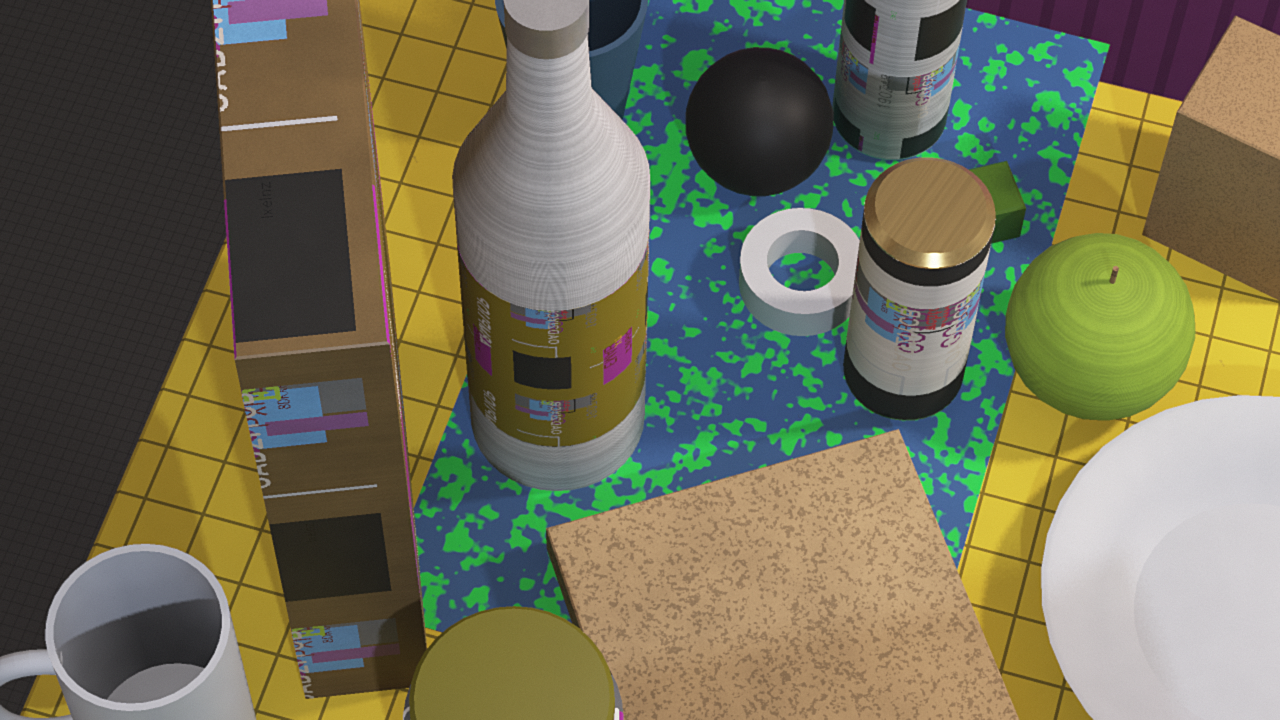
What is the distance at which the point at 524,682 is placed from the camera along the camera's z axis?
1.149 m

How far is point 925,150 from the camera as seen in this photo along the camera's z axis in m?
1.397

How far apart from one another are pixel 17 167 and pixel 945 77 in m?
1.186

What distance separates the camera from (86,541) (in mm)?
2204

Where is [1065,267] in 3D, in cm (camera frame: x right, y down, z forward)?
(18.0, -3.9, 128.8)

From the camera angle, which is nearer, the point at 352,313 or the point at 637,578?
the point at 352,313

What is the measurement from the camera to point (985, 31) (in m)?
1.437

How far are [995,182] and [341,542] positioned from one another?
0.378m

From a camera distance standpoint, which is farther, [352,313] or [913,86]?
[913,86]

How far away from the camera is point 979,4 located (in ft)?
6.289

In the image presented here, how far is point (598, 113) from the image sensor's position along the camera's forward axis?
1130 mm

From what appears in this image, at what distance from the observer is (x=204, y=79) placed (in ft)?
7.904

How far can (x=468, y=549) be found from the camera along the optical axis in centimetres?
129.8

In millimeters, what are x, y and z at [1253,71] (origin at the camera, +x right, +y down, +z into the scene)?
(263, -124, 1306)

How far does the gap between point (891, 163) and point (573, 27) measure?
360mm

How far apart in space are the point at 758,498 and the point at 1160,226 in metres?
0.232
